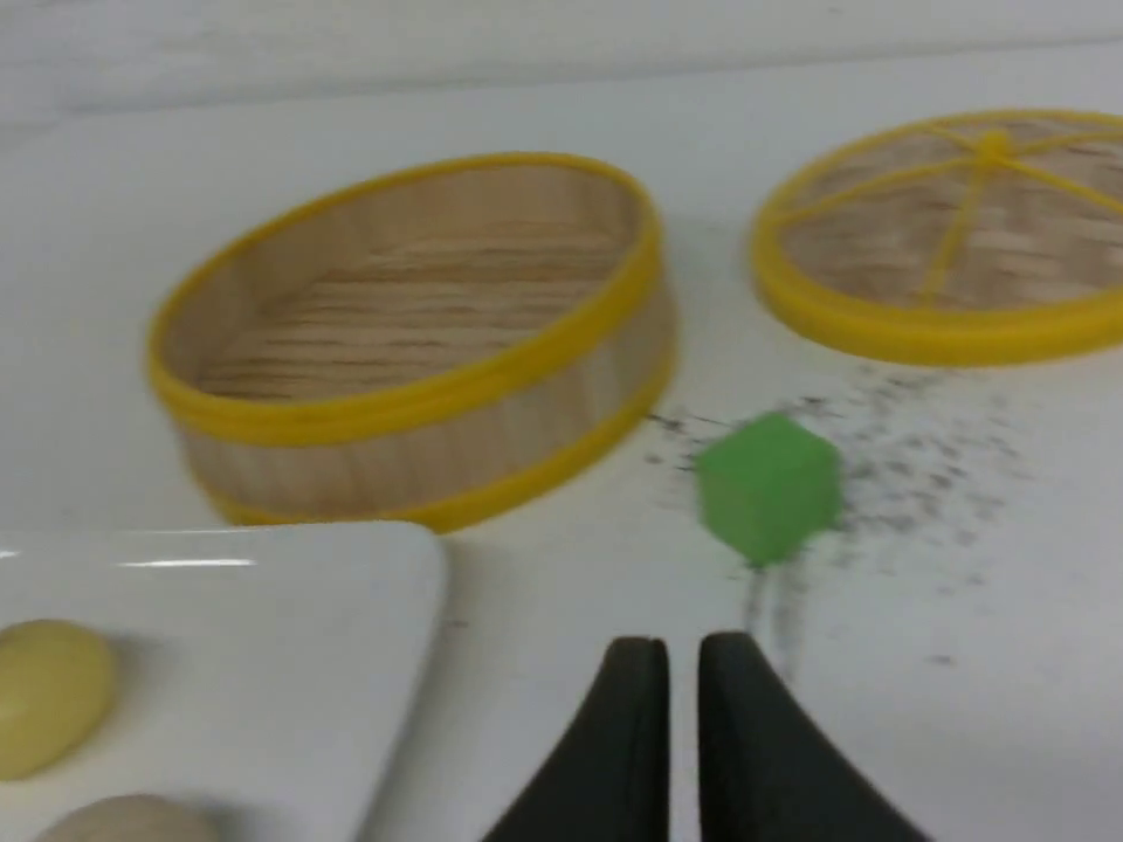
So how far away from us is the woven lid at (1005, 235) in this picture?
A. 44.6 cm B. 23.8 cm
A.
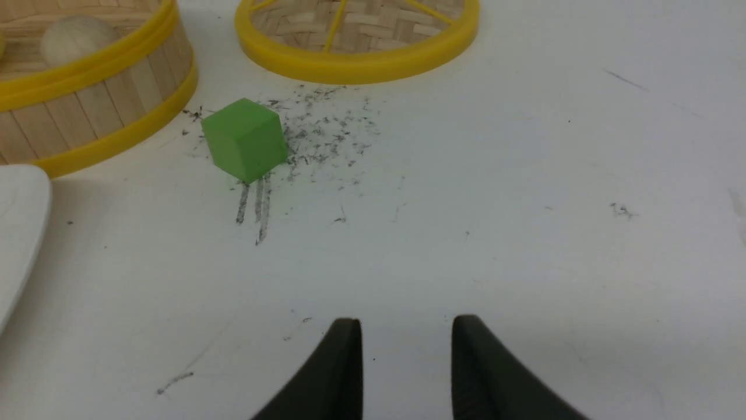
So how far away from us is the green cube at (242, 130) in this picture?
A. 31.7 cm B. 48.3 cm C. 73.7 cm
A.
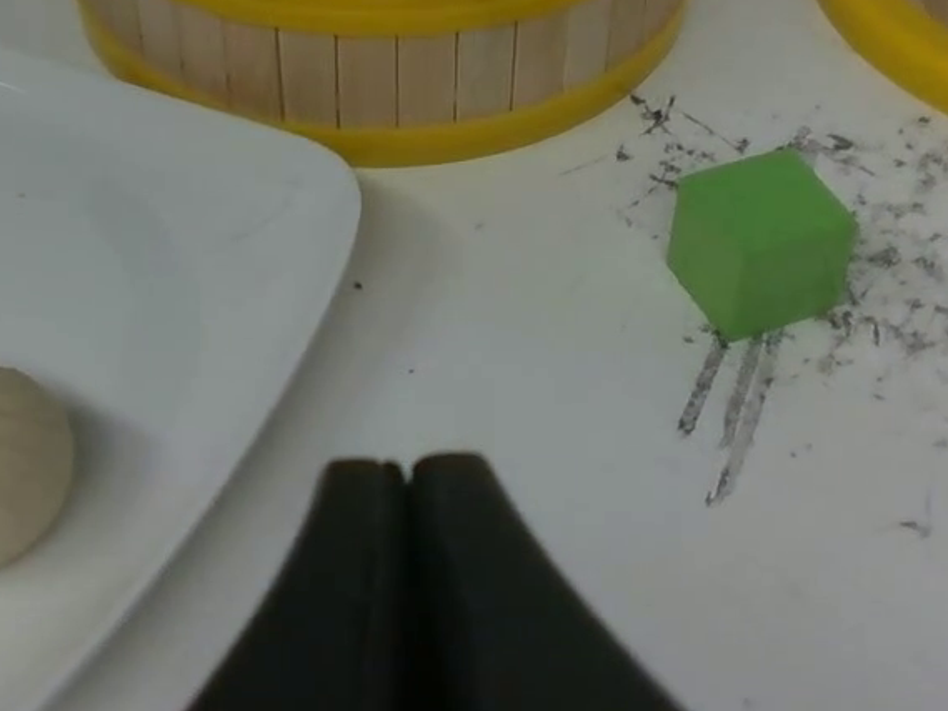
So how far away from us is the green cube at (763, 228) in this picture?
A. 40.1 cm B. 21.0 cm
A.
